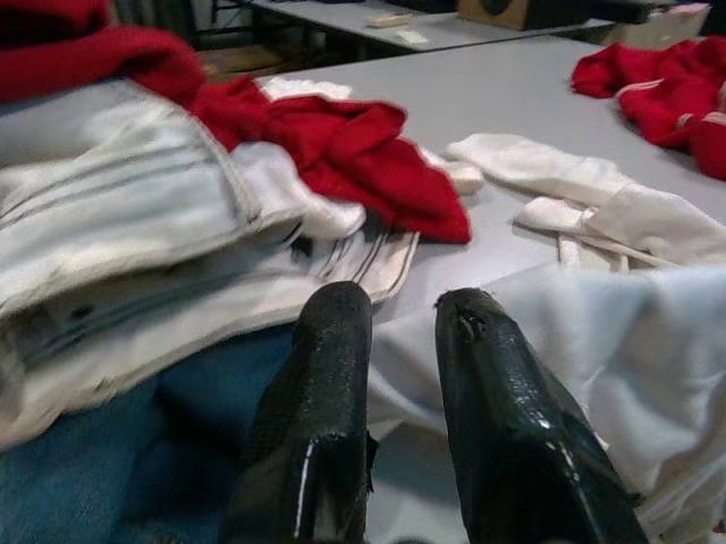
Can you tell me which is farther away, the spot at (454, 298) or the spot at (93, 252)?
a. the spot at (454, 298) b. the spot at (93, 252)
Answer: b. the spot at (93, 252)
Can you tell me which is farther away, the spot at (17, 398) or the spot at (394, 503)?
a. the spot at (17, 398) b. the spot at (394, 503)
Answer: b. the spot at (394, 503)
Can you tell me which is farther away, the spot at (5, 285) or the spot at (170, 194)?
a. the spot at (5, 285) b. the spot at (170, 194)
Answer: b. the spot at (170, 194)
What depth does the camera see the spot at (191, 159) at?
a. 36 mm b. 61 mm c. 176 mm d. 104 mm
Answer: c. 176 mm
